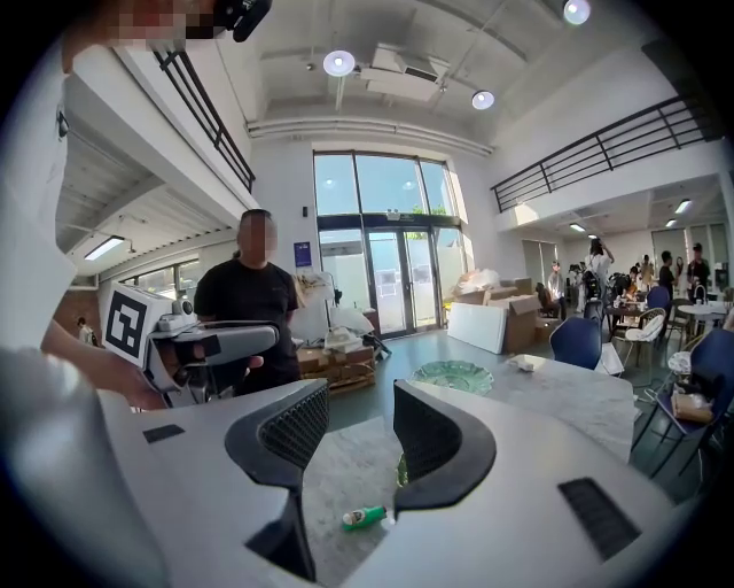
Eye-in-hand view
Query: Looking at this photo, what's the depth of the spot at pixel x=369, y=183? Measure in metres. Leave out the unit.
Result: 3.26
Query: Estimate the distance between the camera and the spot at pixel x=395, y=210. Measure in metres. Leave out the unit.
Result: 3.37
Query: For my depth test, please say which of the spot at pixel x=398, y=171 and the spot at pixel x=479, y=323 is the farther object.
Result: spot at pixel x=398, y=171
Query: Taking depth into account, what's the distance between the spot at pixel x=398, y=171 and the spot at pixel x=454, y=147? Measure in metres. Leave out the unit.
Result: 1.66
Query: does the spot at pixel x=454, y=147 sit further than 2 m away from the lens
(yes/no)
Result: yes
